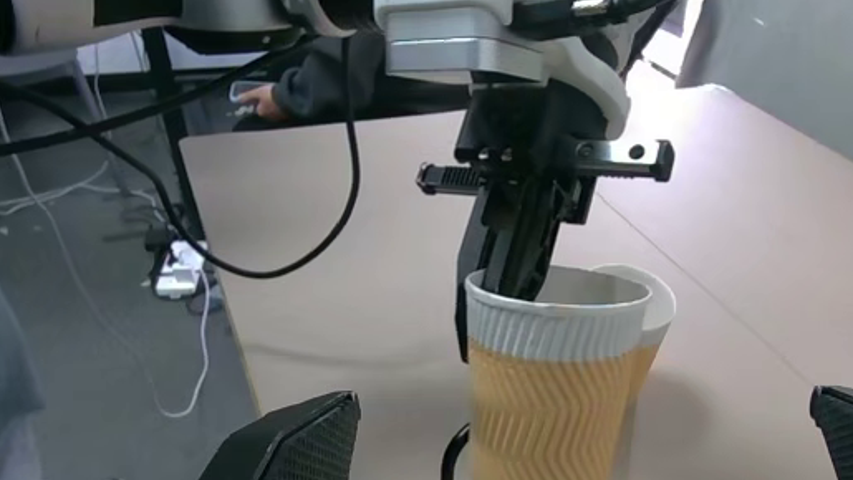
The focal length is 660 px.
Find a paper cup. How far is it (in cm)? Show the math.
Pixel: (550, 360)
Endpoints: (472, 395), (628, 390)
Apparent size = sqrt((628 - 472)^2 + (395 - 390)^2) = 156 px
Actual size: about 5.8 cm
Distance from the camera = focal length * actual size / apparent size = 660 * 5.8 / 156 = 24.5 cm
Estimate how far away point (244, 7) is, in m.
0.301
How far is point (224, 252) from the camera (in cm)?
55.4
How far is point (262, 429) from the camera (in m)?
0.082
